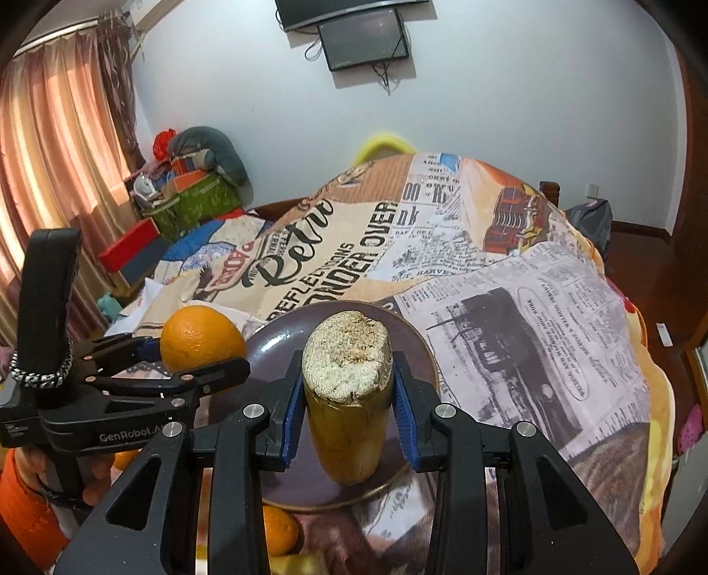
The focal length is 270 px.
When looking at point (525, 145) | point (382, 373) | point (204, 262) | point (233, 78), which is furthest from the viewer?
point (233, 78)

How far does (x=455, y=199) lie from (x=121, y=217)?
73.59 inches

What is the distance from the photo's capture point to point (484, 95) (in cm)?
94.7

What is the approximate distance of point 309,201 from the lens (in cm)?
66.1

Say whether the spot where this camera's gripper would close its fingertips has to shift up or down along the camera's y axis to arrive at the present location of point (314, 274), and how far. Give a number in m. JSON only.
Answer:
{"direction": "up", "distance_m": 0.063}

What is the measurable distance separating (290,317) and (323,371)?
0.621 feet

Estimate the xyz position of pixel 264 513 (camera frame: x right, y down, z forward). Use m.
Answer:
(-0.049, 0.134, 0.121)

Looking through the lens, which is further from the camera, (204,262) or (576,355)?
(204,262)

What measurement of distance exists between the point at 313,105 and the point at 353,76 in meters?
0.272

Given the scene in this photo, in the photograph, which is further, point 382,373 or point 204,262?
point 204,262

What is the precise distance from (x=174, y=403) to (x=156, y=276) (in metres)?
1.000

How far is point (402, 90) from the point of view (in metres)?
1.054

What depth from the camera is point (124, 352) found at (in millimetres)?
148

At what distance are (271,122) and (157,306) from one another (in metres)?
1.359

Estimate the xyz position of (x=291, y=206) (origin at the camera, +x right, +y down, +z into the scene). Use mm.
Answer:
(-199, -321, 961)

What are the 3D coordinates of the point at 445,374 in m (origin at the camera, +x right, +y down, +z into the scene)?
(0.080, 0.065, 0.203)

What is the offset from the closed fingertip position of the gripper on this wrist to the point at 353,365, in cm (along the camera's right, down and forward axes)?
(0.2, -1.2, -3.7)

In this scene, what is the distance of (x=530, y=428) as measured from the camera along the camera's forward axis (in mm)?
61

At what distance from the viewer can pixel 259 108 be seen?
1.266 m

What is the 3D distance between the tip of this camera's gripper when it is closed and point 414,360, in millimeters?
93

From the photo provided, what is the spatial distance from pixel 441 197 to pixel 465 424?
1.625ft

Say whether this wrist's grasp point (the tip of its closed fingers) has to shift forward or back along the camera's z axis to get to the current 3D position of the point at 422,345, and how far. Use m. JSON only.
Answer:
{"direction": "forward", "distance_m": 0.082}

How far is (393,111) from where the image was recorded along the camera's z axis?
3.769ft

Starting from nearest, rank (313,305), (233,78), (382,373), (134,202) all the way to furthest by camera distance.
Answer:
1. (382,373)
2. (313,305)
3. (233,78)
4. (134,202)

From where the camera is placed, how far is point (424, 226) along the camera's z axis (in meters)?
0.435

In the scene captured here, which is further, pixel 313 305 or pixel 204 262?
pixel 204 262

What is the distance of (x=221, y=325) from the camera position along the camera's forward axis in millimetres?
170
